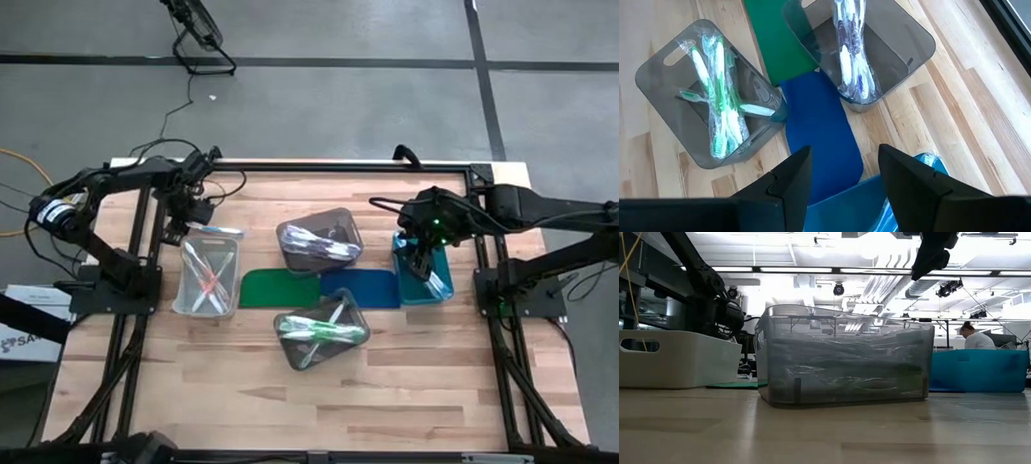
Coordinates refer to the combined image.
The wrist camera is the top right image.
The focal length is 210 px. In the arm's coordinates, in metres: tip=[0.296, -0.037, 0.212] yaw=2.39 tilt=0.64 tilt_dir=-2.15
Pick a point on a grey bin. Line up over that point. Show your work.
Grey bin: at (657, 84)
Going straight down, the gripper lands at: (854, 165)
Gap right in the image ≈ -0.296 m
Gap up in the image ≈ 0.119 m
Image right, in the arm's axes = (cos(yaw), sin(yaw)) = (cos(2.39), sin(2.39)) = (-0.731, 0.683)
Image up, in the arm's axes = (-sin(yaw), cos(yaw)) = (-0.683, -0.731)
Move = gap right × image right + gap up × image up = -0.296 × (-0.731, 0.683) + 0.119 × (-0.683, -0.731) = (0.135, -0.289) m
New position = tip + move = (0.296, -0.037) + (0.135, -0.289) = (0.431, -0.326) m
Length of the move = √(0.135² + (-0.289)²) = 0.319 m
Lined up to begin with (within 0.02 m)? 0.319 ≥ 0.02, so no
